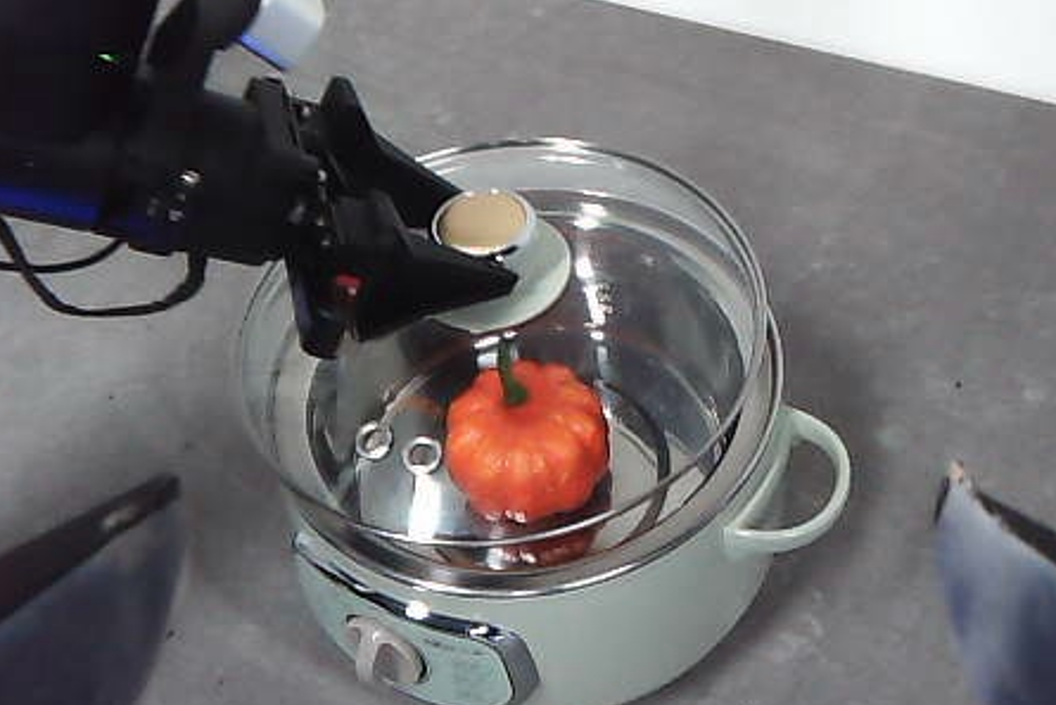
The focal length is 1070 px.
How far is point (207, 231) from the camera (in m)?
0.383
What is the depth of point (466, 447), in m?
0.512
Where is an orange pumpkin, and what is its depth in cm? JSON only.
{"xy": [525, 437], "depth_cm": 50.8}
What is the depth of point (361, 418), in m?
0.579
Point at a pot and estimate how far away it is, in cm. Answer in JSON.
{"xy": [596, 646], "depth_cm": 44.7}
